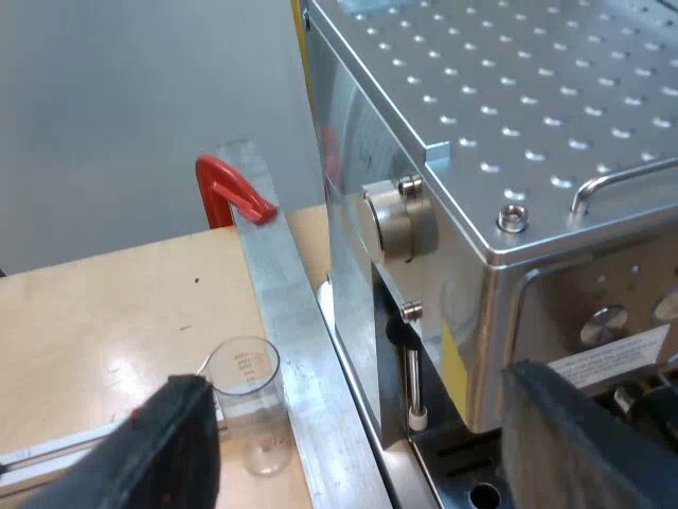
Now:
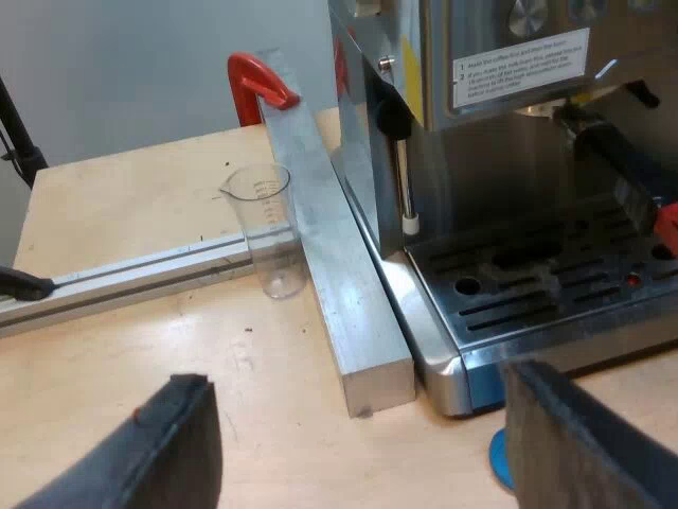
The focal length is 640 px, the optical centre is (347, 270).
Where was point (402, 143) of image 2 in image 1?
[413, 353]
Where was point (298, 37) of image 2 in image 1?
[265, 100]
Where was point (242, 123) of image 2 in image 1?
[211, 225]
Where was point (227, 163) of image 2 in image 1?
[196, 280]
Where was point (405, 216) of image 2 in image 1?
[412, 411]
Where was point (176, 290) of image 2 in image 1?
hidden
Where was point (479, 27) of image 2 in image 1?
[547, 344]
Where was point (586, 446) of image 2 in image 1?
on the gripper
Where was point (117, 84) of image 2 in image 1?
[67, 149]
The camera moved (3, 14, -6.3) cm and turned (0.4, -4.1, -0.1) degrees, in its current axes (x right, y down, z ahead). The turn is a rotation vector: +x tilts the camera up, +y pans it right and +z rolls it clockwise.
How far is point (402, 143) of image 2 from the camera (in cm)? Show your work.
In image 1: (413, 353)
Lens distortion: small
Corrected for the turn = (413, 353) rotated by (-0.4, 4.1, 0.1) degrees = (460, 359)
Parallax in y = 359 - 143 = 216 px
Pixels from centre = 359 - 270 = 89 px
Depth = (focal length × move down - pixels from centre × move ahead) / parallax = (640 × 14 - 89 × (-6.3)) / 216 = (8960 - (-560.7)) / 216 = 9520.7 / 216 = 44.1 cm
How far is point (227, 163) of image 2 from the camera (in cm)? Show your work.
In image 1: (196, 280)
Lens distortion: small
Corrected for the turn = (196, 280) rotated by (-0.4, 4.1, 0.1) degrees = (244, 284)
Parallax in y = 284 - 163 = 121 px
Pixels from centre = 284 - 270 = 14 px
Depth = (focal length × move down - pixels from centre × move ahead) / parallax = (640 × 14 - 14 × (-6.3)) / 121 = (8960 - (-88.2)) / 121 = 9048.2 / 121 = 74.8 cm
